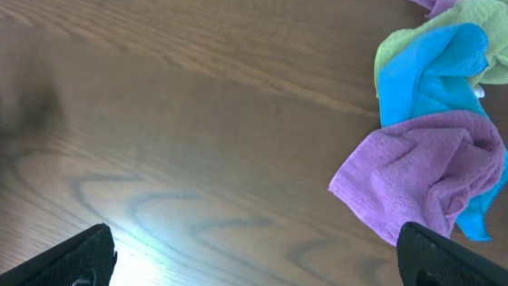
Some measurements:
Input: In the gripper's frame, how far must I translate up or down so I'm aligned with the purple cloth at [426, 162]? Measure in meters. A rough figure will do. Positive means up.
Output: -0.10
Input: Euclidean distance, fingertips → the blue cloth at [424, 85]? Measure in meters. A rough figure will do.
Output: 0.38
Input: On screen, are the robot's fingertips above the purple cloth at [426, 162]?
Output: no
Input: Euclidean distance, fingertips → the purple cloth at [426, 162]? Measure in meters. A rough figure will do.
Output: 0.33
